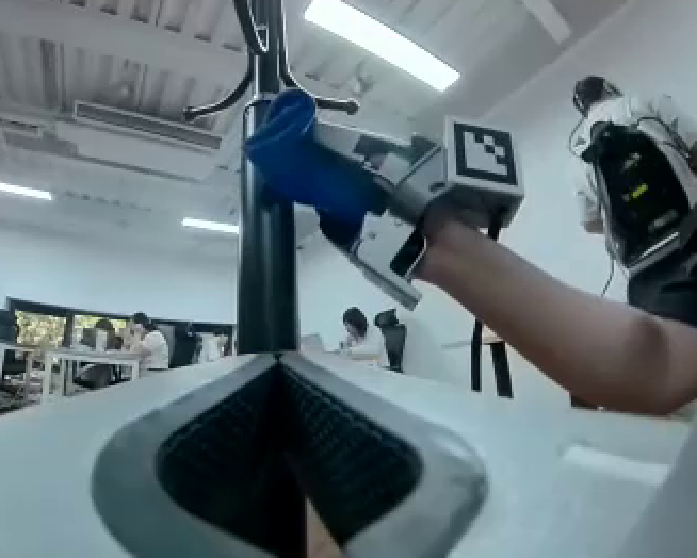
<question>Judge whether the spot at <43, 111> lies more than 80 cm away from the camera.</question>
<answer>yes</answer>
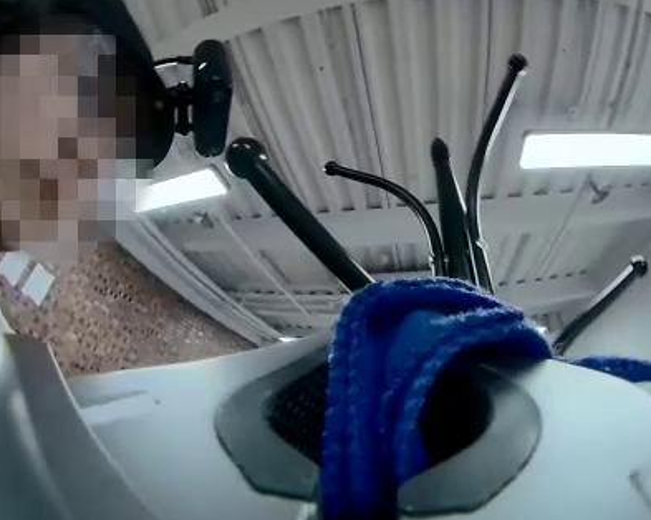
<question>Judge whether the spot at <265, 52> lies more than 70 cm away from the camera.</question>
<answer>yes</answer>
